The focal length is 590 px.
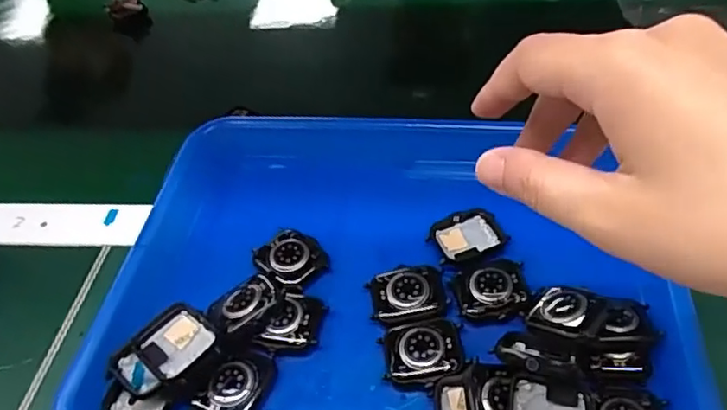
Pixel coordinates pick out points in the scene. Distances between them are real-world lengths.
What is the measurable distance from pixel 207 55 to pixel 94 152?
1.264 feet

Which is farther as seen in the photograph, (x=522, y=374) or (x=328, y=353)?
(x=328, y=353)

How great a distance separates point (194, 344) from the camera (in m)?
0.33

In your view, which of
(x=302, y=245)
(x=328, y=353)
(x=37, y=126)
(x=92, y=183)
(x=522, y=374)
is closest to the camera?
(x=522, y=374)

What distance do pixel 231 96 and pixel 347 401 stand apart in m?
1.50

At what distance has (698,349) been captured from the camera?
0.29m

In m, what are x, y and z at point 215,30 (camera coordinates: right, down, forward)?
(-0.391, -0.464, 1.594)

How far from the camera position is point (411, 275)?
1.148ft

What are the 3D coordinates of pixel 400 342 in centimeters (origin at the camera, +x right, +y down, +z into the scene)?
(2.1, 7.6, 32.4)

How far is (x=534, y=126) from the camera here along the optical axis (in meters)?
0.23

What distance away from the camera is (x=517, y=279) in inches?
13.41

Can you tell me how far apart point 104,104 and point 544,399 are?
4.761 ft

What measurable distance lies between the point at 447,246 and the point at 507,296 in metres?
0.05

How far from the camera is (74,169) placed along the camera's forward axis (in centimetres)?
156.4

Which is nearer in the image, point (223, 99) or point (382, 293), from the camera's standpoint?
point (382, 293)

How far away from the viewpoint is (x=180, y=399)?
31.6cm

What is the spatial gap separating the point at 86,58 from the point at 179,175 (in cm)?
117.3

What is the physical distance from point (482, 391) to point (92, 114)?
1.47 metres

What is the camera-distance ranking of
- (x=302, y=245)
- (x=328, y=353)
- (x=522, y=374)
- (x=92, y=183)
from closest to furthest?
(x=522, y=374) < (x=328, y=353) < (x=302, y=245) < (x=92, y=183)

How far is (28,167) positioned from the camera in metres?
1.45

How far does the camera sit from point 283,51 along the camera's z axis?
1.72 m

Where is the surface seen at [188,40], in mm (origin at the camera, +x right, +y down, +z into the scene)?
(-447, -424, 1549)

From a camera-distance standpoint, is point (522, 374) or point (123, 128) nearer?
point (522, 374)
